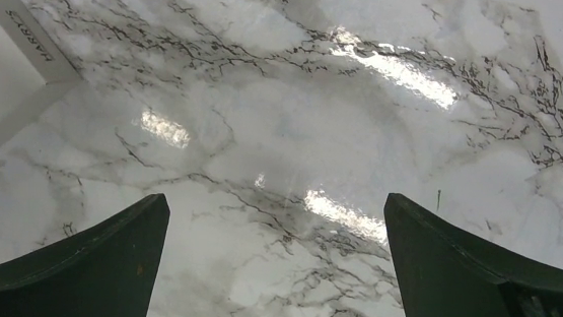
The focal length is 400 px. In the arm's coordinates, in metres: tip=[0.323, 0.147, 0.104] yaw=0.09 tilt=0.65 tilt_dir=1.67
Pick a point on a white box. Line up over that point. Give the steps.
White box: at (16, 72)
Where the gripper would land: (282, 151)
Error right in the picture ≈ -0.129 m
Error up in the picture ≈ 0.050 m
Picture right, in the arm's axes = (cos(yaw), sin(yaw)) = (cos(0.09), sin(0.09)) = (0.996, 0.090)
Picture up, in the arm's axes = (-sin(yaw), cos(yaw)) = (-0.090, 0.996)
Move = error right · picture right + error up · picture up = -0.129 · (0.996, 0.090) + 0.050 · (-0.090, 0.996) = (-0.133, 0.038) m
Goal = tip + move = (0.323, 0.147) + (-0.133, 0.038) = (0.190, 0.185) m
Length of the move = √((-0.133)² + 0.038²) = 0.138 m
Lined up to begin with (within 0.02 m)? 0.138 ≥ 0.02, so no
